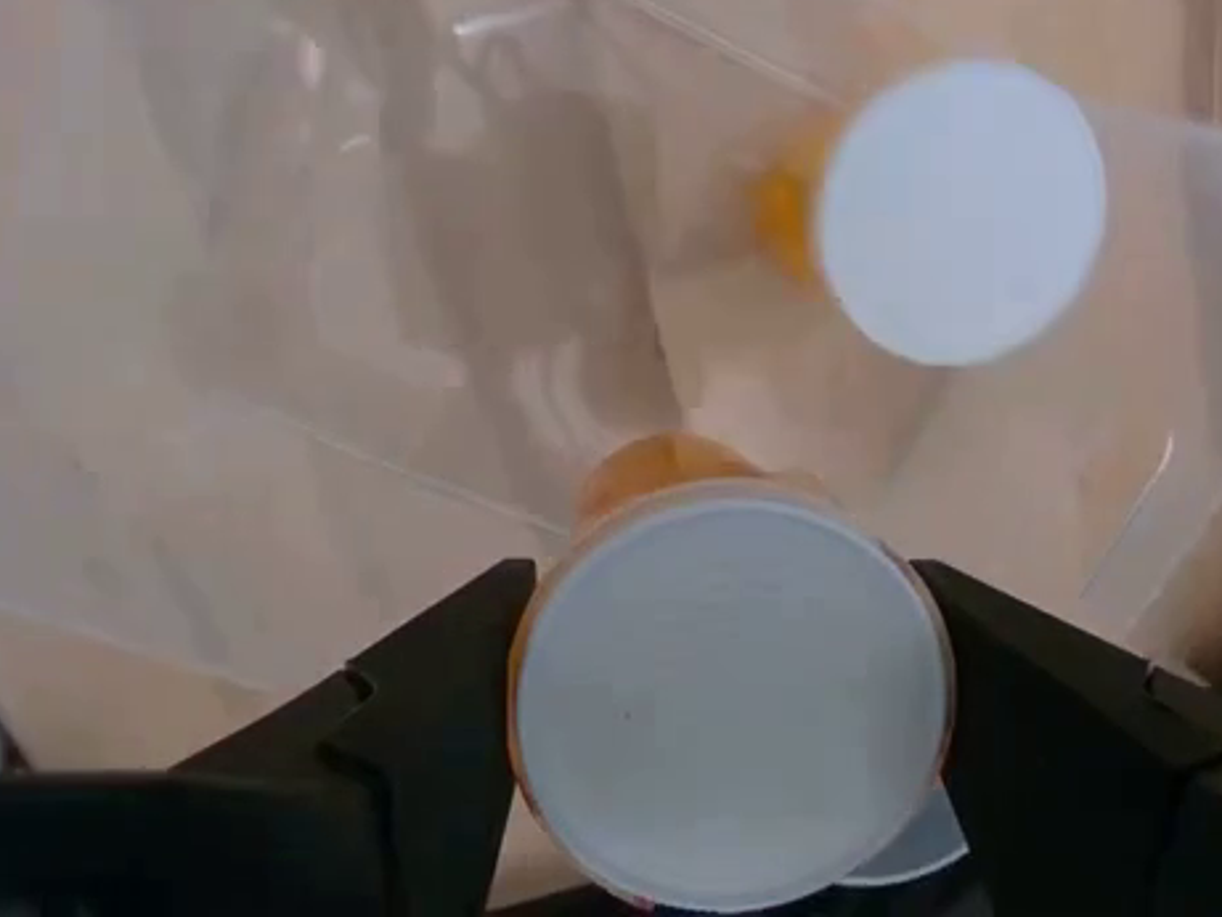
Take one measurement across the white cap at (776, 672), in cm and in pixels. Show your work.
Physical size ≈ 4.4 cm
Edges: (510, 689), (952, 662)
Apparent size = √((952 - 510)² + (689 - 662)²) = 443 px
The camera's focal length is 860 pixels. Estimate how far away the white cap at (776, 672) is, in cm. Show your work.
Depth = focal length · physical size / apparent size = 860 · 4.4 / 443 = 8.5 cm
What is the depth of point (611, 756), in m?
0.087
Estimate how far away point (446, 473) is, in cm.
21.0
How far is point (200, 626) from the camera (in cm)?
21.9
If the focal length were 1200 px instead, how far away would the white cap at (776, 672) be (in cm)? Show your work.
Depth = focal length · physical size / apparent size = 1200 · 4.4 / 443 = 11.9 cm
